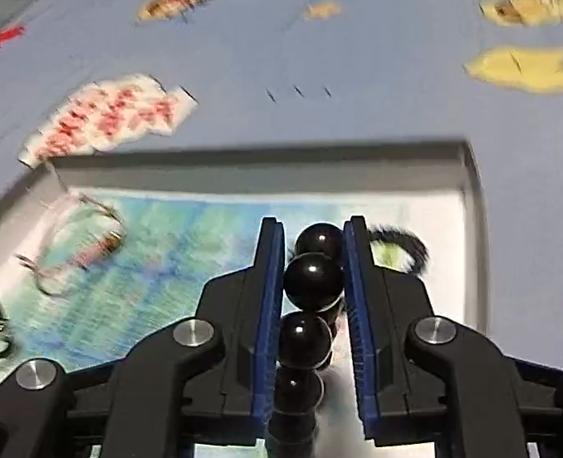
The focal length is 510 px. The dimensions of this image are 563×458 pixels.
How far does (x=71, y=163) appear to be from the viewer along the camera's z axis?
0.340 meters

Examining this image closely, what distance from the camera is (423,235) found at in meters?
0.247

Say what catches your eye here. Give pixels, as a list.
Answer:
- tray (473, 232)
- black bead bracelet (311, 282)

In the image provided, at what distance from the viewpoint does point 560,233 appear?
0.225 m

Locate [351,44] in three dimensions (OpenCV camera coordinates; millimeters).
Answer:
(64, -166, 439)

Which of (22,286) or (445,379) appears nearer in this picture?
(445,379)

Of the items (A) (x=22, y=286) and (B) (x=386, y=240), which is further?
(A) (x=22, y=286)

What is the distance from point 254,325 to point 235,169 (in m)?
0.220

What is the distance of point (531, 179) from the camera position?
0.843 feet

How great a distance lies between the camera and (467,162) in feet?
0.793

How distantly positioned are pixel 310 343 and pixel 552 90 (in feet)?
0.948

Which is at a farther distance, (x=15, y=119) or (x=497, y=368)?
(x=15, y=119)

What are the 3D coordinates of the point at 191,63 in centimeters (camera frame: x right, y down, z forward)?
(-9.2, -16.3, 48.7)

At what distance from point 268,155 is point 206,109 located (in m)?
0.145

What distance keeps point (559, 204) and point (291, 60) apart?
0.284m

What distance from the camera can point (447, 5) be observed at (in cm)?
46.5

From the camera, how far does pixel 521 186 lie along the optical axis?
0.839 ft

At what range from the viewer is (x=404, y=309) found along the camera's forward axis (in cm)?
8.7
